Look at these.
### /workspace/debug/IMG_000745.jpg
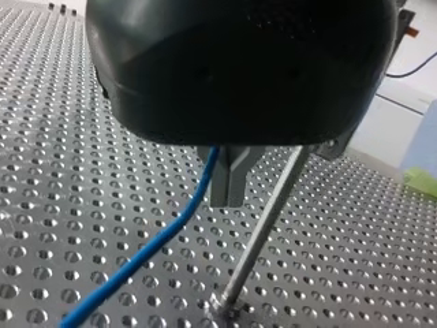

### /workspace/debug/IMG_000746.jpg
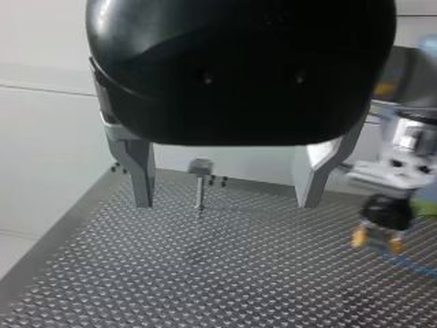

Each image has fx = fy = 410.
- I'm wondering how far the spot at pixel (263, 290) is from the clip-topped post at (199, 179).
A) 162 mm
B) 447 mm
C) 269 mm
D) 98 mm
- C) 269 mm
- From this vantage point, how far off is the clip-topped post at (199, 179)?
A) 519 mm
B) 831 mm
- B) 831 mm
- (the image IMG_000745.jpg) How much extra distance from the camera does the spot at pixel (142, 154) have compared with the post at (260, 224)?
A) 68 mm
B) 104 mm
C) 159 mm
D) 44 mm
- C) 159 mm
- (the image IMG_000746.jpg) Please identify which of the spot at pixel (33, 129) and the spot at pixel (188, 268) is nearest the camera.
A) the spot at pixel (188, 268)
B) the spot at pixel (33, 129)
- A) the spot at pixel (188, 268)
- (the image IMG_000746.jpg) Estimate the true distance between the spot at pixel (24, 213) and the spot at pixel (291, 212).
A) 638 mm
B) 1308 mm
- B) 1308 mm
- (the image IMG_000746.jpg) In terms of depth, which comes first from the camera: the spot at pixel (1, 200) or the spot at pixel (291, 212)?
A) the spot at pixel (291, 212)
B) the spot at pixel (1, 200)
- A) the spot at pixel (291, 212)
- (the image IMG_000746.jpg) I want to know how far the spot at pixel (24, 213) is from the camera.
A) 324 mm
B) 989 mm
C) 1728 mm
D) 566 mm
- C) 1728 mm
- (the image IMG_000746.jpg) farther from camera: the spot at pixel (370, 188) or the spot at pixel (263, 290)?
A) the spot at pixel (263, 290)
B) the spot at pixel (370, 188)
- A) the spot at pixel (263, 290)
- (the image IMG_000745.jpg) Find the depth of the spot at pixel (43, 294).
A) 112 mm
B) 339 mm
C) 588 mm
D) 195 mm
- D) 195 mm
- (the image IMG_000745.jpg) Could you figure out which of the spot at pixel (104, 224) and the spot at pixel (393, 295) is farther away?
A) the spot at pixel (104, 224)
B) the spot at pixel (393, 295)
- B) the spot at pixel (393, 295)
